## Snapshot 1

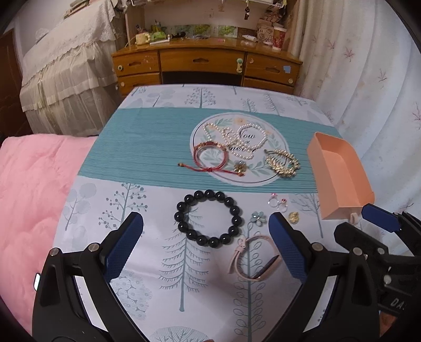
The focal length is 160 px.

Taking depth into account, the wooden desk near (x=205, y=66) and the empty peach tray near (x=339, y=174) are 88 cm apart.
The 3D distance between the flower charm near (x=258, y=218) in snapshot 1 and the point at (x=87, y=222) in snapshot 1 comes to 28 cm.
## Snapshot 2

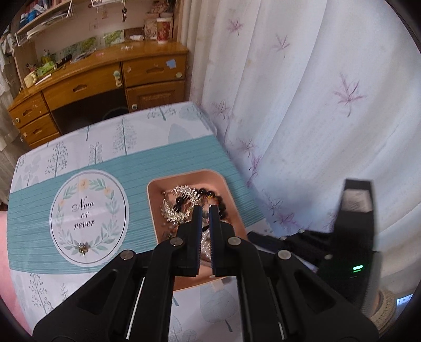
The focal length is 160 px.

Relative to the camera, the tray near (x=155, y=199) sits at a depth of 27 cm.
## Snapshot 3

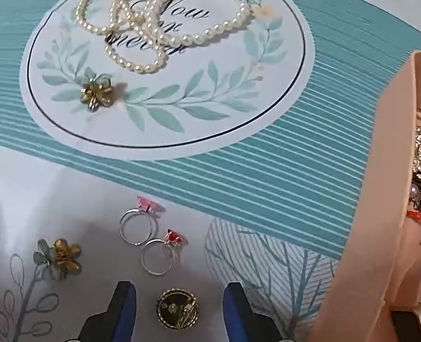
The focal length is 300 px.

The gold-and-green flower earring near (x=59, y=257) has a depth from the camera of 13 cm.
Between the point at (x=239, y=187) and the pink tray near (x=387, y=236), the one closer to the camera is the pink tray near (x=387, y=236).
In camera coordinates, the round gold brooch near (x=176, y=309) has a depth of 12 cm.
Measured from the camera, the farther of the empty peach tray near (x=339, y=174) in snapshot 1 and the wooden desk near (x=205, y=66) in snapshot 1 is the wooden desk.
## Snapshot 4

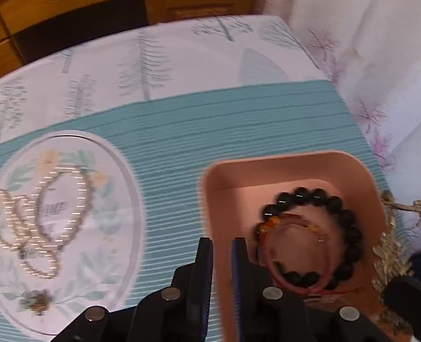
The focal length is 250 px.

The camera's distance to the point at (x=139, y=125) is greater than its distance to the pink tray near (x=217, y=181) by 6 cm.
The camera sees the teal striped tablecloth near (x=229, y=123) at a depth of 24 cm.
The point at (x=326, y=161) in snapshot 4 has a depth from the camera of 18 cm.
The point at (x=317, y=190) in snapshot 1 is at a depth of 25 cm.
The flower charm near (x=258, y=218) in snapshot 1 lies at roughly 22 cm from the camera.
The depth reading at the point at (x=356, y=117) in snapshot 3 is 17 cm.
